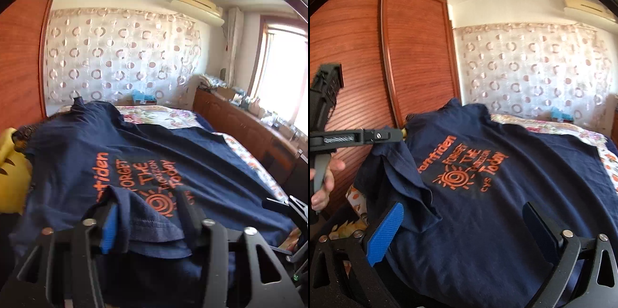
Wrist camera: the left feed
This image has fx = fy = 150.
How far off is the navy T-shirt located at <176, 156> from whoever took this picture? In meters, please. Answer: about 0.368 m
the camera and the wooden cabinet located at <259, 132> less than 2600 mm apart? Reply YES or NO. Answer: YES
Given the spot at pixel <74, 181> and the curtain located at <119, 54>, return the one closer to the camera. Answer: the spot at pixel <74, 181>
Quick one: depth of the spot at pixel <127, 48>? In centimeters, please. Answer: about 151.7 cm
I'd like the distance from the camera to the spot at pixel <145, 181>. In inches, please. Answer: about 11.1 in
